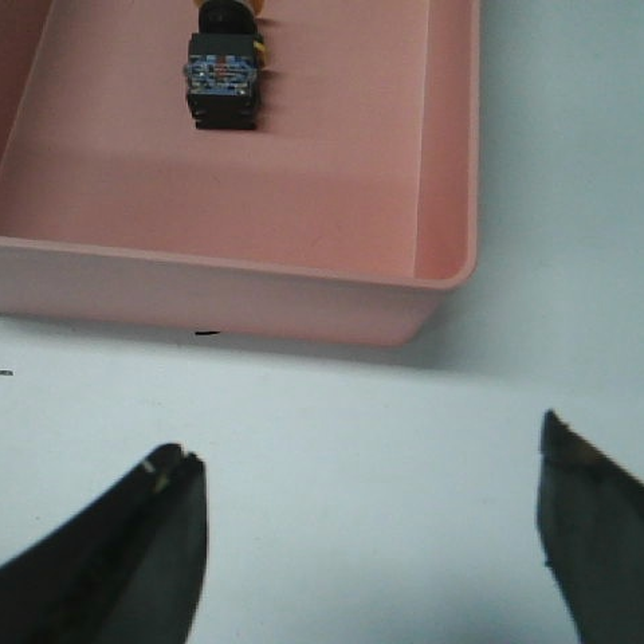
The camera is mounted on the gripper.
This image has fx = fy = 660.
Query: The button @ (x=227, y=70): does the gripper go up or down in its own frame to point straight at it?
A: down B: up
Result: B
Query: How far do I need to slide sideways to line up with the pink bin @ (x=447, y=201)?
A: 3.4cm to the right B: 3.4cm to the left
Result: A
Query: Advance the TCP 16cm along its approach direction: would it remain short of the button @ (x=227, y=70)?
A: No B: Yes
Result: B
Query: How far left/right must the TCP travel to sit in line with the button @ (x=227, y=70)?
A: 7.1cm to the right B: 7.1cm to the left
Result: B
